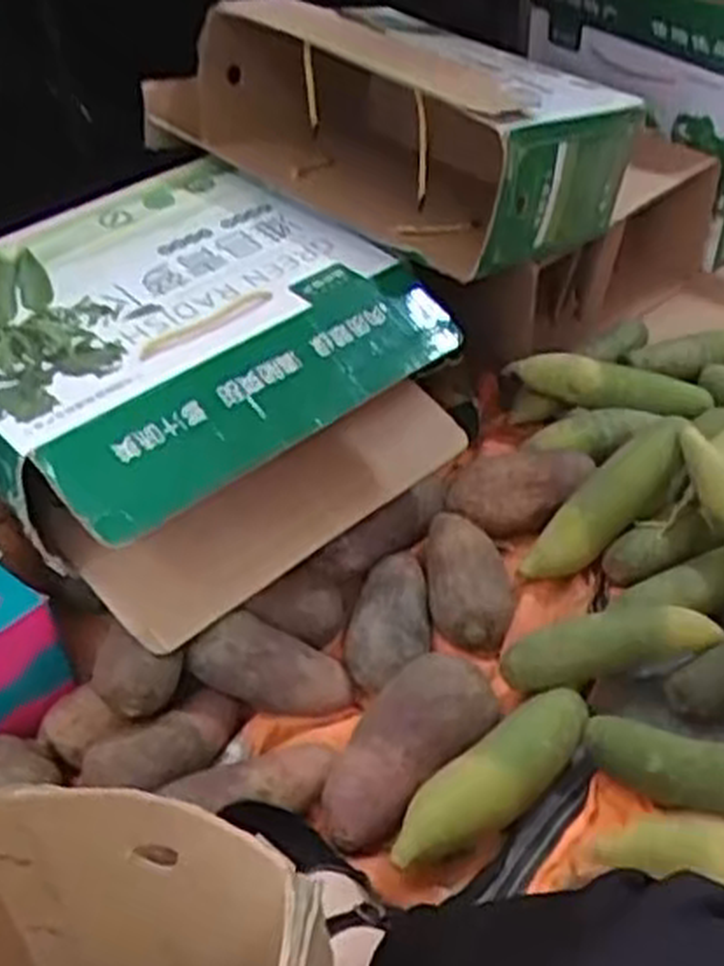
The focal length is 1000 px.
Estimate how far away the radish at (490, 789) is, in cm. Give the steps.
Edge pixels: (392, 863), (586, 704)
Real span ≈ 18.5 cm
Apparent span = √((586 - 392)² + (863 - 704)²) = 251 px
Distance = focal length · real span / apparent span = 1000 · 18.5 / 251 = 73.7 cm
